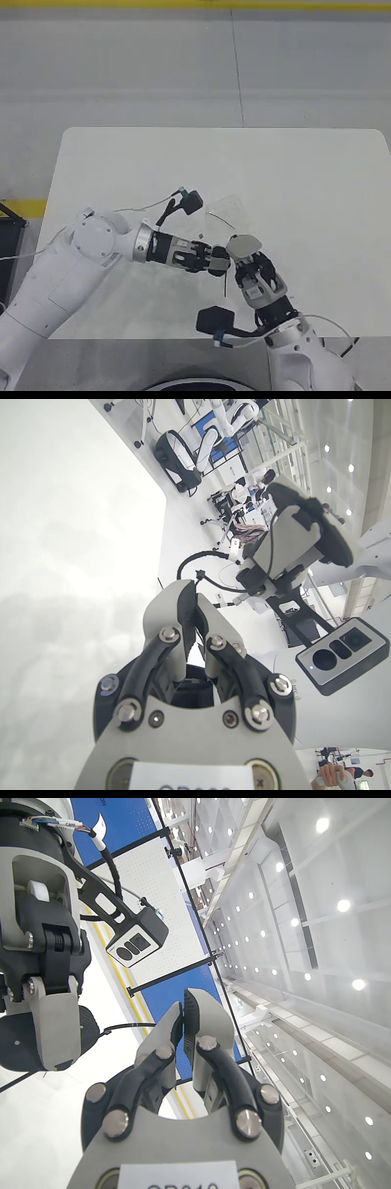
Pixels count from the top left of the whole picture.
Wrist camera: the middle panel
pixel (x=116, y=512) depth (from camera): 346 mm
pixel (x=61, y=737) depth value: 165 mm
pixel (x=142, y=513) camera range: 425 mm
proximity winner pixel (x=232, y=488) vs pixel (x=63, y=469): pixel (x=63, y=469)
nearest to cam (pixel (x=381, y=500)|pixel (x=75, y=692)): pixel (x=75, y=692)
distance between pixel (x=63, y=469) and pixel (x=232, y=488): 3612 mm
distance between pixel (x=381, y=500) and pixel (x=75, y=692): 5740 mm
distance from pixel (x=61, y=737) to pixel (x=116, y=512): 358 mm
